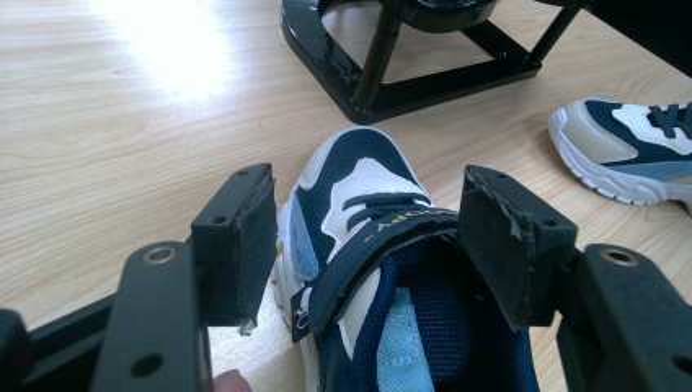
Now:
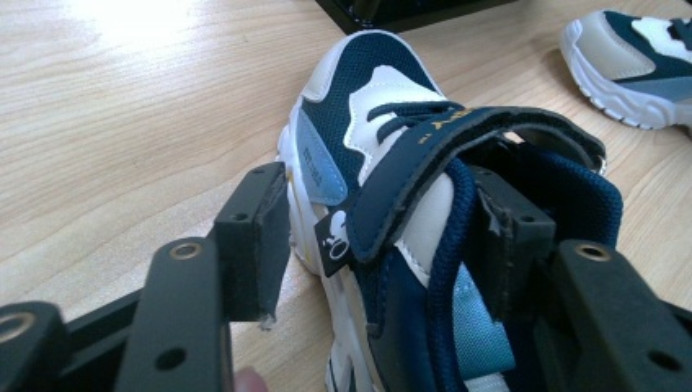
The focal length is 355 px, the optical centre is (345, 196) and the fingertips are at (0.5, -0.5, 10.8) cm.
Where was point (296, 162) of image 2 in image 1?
[287, 239]
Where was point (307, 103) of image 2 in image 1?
[300, 189]
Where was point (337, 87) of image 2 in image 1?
[324, 177]
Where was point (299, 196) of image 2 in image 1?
[287, 269]
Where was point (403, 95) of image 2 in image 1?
[379, 186]
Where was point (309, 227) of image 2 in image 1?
[290, 297]
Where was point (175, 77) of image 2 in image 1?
[199, 159]
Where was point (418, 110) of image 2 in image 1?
[388, 200]
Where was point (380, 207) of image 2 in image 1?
[330, 291]
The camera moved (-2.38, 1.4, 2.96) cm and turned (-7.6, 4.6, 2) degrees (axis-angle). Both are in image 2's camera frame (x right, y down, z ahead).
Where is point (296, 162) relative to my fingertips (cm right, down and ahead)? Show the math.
Same point in image 1: (287, 239)
Lens distortion: small
With the camera's turn undone = (287, 239) rotated by (7.6, -4.6, -2) degrees = (259, 195)
Shift in x = 259 - 296 = -37 px
Pixels from centre = 259 - 345 = -86 px
Depth = (focal length × move right - pixels from centre × move ahead) / shift = (355 × (-2.38) - (-86) × 2.96) / (-37) = (-844.9 - (-254.56)) / (-37) = -590.34 / (-37) = 16.0 cm
Right of the camera = (x - centre x) × depth / focal length = (296 - 345) × 16.0 / 355 = -2.2 cm
Down from the camera = (y - centre y) × depth / focal length = (162 - 196) × 16.0 / 355 = -1.5 cm
Offset = (right, down, depth) - fingertips = (-2.2, -1.5, 16.0) - (0.5, -0.5, 10.8) = (-2.7, -1.0, 5.2) cm
Is that point where the fingertips would close? no
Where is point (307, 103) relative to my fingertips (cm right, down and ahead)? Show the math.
Same point in image 1: (300, 189)
Lens distortion: small
With the camera's turn undone = (300, 189) rotated by (7.6, -4.6, -2) degrees = (269, 143)
Shift in y = 143 - 103 = 40 px
Pixels from centre = 143 - 196 = -53 px
Depth = (focal length × move down - pixels from centre × move ahead) / shift = (355 × 1.4 - (-53) × 2.96) / 40 = (497 - (-156.88)) / 40 = 653.88 / 40 = 16.3 cm
Right of the camera = (x - centre x) × depth / focal length = (307 - 345) × 16.3 / 355 = -1.7 cm
Down from the camera = (y - centre y) × depth / focal length = (103 - 196) × 16.3 / 355 = -4.3 cm
Offset = (right, down, depth) - fingertips = (-1.7, -4.3, 16.3) - (0.5, -0.5, 10.8) = (-2.2, -3.8, 5.5) cm
Is that point where the fingertips would close? no
